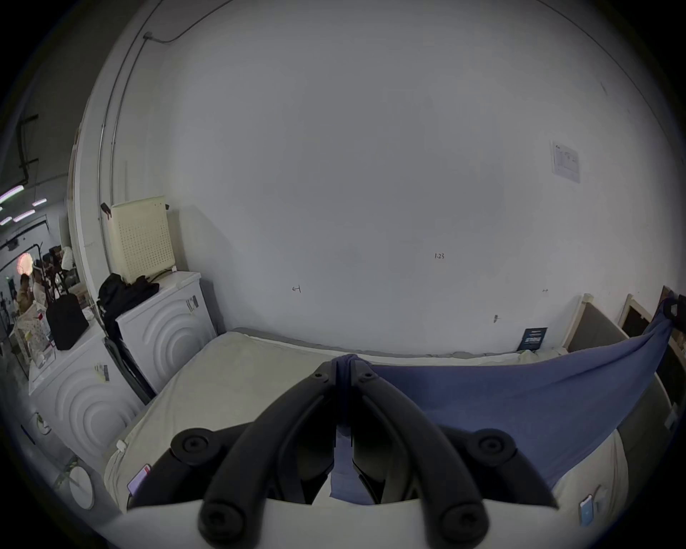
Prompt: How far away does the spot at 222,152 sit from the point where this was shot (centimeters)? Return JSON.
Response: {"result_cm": 83.5}

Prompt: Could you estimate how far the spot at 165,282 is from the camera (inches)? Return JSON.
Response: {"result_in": 34.5}

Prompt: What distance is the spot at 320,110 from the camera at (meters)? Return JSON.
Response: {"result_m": 0.673}

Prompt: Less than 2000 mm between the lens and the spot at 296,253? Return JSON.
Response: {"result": true}

